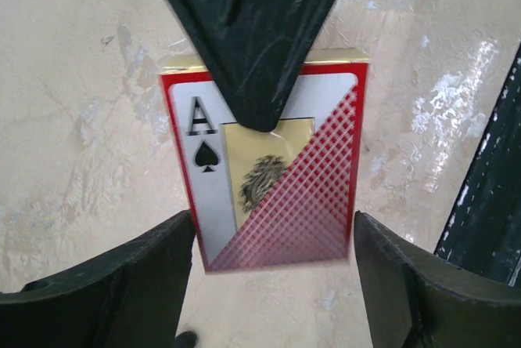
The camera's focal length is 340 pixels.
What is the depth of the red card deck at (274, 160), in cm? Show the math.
Physical size: about 6.5 cm
Endpoints: (180, 164), (358, 157)
Size in pixels = sqrt((358 - 180)^2 + (164 - 157)^2) = 178 px
Distance = focal length * physical size / size in pixels = 340 * 6.5 / 178 = 12.4 cm
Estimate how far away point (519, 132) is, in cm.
27.0
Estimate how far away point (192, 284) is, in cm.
32.0
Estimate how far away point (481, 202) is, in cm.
27.8
